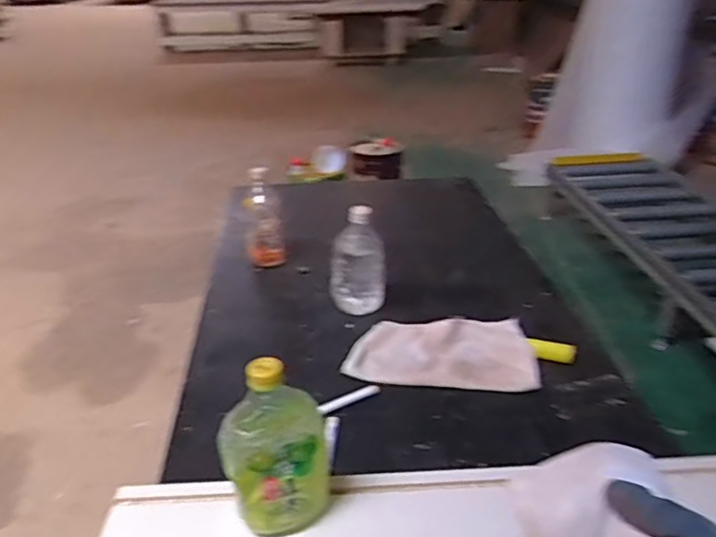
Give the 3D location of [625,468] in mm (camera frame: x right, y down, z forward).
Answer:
(226, 168, 505)

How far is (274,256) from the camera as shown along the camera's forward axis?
1265 millimetres

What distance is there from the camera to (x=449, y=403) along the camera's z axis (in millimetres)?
885

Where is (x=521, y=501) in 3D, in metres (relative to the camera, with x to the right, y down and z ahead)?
(0.139, 0.197, 0.508)

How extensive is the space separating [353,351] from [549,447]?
338mm

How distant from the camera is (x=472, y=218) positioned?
1605mm

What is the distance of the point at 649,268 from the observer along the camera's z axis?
2.56 metres

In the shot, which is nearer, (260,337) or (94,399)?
(260,337)

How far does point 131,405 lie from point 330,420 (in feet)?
4.83

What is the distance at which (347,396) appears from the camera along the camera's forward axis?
89.0 centimetres

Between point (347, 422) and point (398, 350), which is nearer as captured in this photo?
point (347, 422)

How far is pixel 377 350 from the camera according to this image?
98.7 centimetres

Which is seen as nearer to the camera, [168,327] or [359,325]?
[359,325]

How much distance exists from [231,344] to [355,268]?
0.26m

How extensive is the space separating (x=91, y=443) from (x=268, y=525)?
1503mm

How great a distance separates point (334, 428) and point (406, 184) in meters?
1.06

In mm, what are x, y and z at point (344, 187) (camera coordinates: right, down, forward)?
(-38, -221, 1639)

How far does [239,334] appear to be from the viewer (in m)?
1.00

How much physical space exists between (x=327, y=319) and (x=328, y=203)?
57.0 cm

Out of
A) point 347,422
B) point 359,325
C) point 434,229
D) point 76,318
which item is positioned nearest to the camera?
point 347,422

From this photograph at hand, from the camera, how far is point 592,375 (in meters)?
0.96

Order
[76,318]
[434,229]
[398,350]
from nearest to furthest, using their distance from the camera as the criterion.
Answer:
[398,350], [434,229], [76,318]

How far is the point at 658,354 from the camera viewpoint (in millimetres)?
2508
